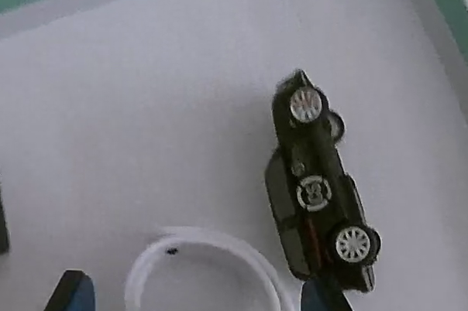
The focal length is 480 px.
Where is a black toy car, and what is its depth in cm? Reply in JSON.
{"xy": [315, 206], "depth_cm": 13.6}
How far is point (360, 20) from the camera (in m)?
0.18
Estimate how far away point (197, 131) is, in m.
0.18
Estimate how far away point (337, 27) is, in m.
0.18
